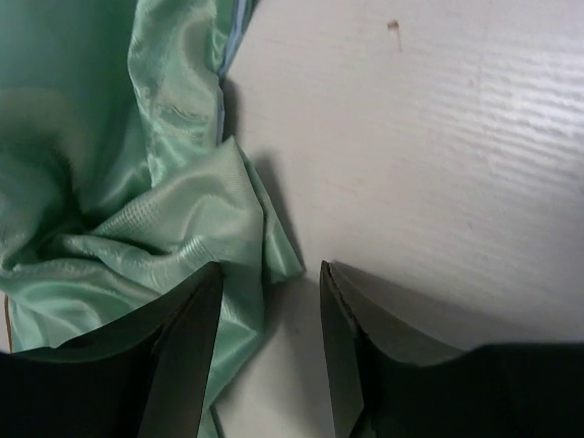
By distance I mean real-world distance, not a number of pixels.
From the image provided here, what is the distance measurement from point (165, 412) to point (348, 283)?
0.206ft

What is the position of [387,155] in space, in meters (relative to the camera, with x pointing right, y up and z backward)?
(0.031, 0.020, -0.129)

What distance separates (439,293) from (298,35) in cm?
10.4

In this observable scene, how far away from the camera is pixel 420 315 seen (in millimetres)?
125

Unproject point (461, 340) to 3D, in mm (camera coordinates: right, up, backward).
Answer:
(51, -36, -118)

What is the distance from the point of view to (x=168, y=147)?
0.17 m

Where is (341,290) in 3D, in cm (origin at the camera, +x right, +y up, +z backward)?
(1.4, -2.0, -11.4)

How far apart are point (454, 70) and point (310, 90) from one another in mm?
51

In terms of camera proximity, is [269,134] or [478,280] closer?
[478,280]

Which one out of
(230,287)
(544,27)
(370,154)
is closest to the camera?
(544,27)

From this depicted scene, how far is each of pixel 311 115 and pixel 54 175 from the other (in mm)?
122

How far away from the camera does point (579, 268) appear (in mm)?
99

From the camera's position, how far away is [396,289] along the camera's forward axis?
130 millimetres

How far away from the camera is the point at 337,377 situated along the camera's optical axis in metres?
0.10

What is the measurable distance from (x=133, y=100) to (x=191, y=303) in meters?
0.14

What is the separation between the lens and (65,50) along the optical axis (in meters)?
0.17

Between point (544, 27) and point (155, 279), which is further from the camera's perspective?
point (155, 279)

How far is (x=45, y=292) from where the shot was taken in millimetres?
174

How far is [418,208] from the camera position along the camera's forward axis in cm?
12.4

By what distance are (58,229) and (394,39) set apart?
165mm

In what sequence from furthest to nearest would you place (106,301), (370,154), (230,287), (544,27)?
(106,301), (230,287), (370,154), (544,27)

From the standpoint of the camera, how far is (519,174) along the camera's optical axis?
106 mm
